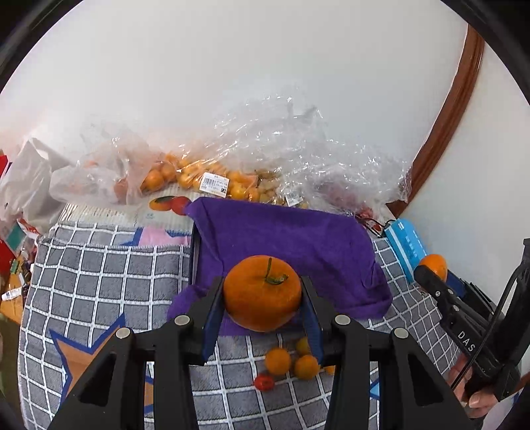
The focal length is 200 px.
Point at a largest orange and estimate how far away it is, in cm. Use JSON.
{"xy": [262, 290], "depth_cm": 9.3}
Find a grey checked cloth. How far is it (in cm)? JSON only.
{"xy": [227, 399], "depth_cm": 17.0}
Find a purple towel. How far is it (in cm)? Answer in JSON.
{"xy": [324, 247], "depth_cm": 37.1}
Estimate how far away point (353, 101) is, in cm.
37.8
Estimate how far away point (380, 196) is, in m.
0.50
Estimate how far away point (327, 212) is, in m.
0.43
